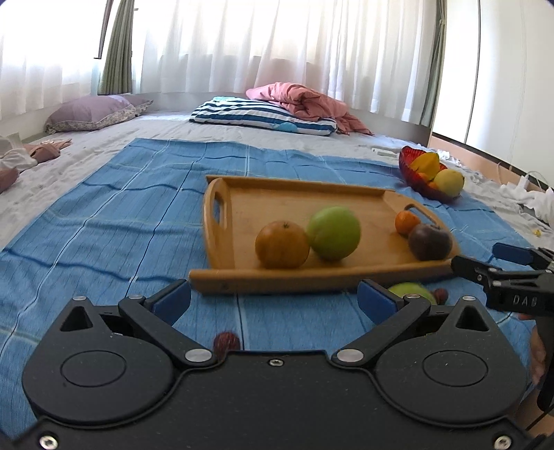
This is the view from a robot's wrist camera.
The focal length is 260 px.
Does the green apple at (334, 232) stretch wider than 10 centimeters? Nope.
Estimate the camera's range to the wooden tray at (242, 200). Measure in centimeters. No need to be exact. Close to 39 centimeters.
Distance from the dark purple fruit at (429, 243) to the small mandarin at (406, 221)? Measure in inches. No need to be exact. Just about 3 inches.
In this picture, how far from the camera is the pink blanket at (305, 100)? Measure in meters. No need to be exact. The depth is 1.14 meters.
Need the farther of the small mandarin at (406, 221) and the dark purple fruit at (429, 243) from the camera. Probably the small mandarin.
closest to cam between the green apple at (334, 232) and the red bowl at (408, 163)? I'd say the green apple.
